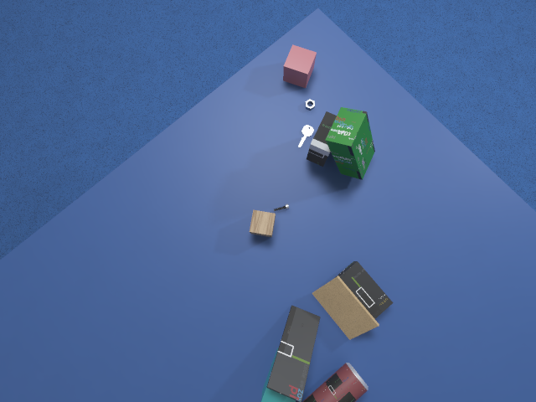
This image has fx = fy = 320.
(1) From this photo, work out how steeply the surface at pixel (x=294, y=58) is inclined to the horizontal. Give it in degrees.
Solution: 0
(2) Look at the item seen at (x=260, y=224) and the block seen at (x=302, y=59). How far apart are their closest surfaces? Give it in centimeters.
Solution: 29.1
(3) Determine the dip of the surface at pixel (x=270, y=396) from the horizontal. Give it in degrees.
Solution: 0
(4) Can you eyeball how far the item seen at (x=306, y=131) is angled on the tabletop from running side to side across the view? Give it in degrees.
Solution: 62
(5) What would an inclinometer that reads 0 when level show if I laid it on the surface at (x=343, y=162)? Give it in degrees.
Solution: 90
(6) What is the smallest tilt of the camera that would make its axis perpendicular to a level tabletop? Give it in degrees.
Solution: 11
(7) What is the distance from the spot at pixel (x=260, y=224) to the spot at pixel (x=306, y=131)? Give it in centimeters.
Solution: 22.5
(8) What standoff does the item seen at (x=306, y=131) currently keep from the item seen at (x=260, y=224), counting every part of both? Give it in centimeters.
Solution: 15.5
